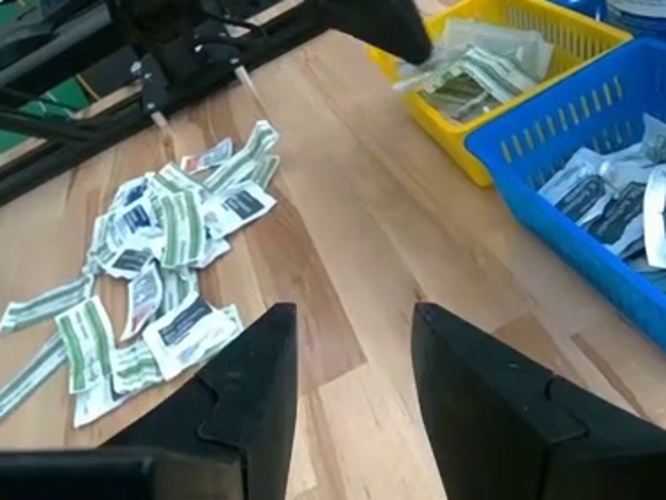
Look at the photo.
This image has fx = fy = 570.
Q: In standard image coordinates, is the x value of the blue bin at 656,78 greater than half the image width?
A: yes
Q: Moving sideways, through which edge could the blue bin at 656,78 leave the frame after the shorter trip: left or right?
A: right
